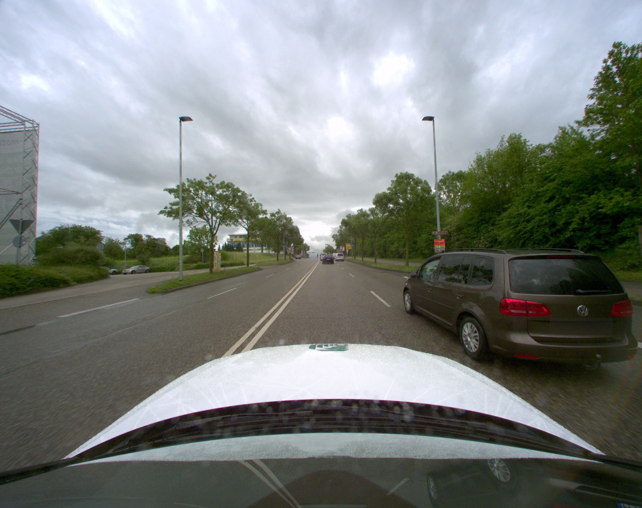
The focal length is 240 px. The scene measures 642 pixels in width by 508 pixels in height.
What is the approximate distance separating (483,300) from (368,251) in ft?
226

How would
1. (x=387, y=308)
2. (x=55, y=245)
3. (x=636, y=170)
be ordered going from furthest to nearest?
(x=55, y=245)
(x=636, y=170)
(x=387, y=308)

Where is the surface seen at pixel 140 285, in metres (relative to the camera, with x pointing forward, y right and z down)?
(14.07, -10.83, 1.89)

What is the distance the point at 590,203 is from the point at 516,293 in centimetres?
1361

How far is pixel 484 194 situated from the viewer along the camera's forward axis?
18349mm

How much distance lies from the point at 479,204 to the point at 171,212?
78.4ft

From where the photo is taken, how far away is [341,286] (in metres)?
11.2

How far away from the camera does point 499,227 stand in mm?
17874

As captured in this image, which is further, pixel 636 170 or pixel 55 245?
pixel 55 245

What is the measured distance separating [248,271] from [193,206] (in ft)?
26.6

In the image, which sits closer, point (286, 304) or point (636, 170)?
point (286, 304)

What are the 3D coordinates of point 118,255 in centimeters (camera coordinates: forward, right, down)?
(5679, -4906, 58)

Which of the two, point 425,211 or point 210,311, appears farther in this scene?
point 425,211

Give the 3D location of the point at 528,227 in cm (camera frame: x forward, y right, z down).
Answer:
(1397, 1180, -147)

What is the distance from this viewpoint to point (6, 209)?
14806mm

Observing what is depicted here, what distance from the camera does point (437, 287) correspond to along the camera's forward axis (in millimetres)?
4542

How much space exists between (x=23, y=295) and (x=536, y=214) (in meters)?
25.7

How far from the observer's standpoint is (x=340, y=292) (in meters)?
9.70

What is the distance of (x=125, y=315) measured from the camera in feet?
22.3

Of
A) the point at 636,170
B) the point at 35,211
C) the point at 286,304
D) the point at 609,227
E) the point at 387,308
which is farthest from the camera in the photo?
the point at 35,211

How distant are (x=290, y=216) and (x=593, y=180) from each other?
136 feet

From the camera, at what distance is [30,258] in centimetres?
1387

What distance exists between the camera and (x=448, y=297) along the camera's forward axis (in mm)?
4154
